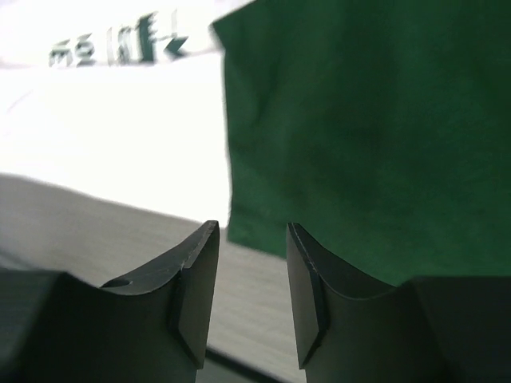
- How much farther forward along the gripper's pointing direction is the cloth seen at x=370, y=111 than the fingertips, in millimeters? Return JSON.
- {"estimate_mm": 58}
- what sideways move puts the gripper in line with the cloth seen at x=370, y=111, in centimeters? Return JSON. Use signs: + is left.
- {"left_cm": -6.3}
